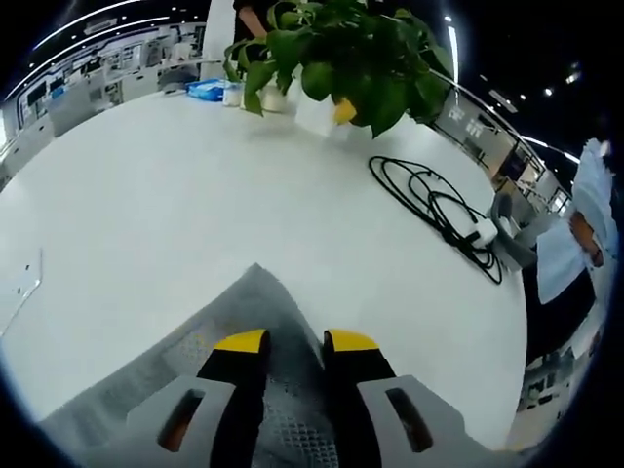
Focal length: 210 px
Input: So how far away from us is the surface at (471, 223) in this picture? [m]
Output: approximately 0.315 metres
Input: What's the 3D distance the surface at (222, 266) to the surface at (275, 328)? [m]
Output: approximately 0.062 metres
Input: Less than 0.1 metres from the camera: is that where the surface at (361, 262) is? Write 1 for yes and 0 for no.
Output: 0
